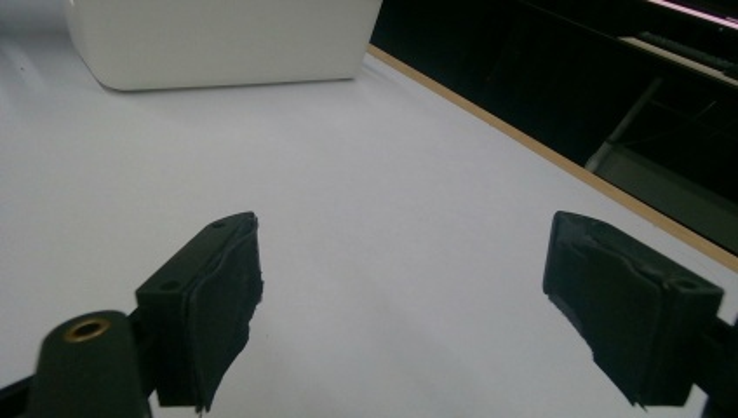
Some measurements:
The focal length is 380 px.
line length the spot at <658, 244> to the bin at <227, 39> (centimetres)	42
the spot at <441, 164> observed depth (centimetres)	35
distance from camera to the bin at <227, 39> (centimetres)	31
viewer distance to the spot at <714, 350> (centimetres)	6
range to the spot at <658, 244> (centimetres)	34
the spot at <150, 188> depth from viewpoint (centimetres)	22
